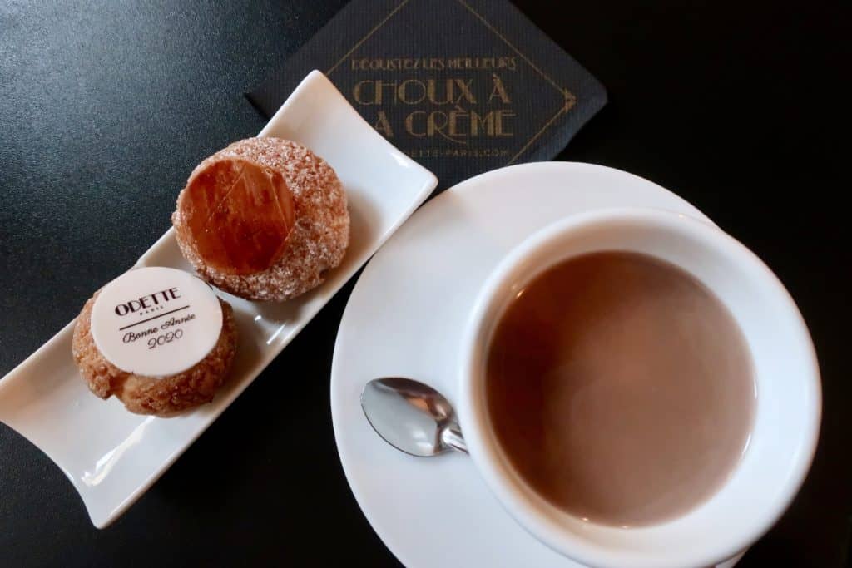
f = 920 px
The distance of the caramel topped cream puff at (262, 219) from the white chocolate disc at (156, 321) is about 4.5 centimeters.
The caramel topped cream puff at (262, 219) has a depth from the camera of 27.9 centimeters.
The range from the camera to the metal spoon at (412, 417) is 26.7 centimeters.
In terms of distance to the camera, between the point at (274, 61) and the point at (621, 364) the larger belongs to the point at (274, 61).
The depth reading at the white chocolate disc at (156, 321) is 28.2 centimeters.
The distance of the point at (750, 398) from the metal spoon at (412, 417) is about 9.6 centimeters.
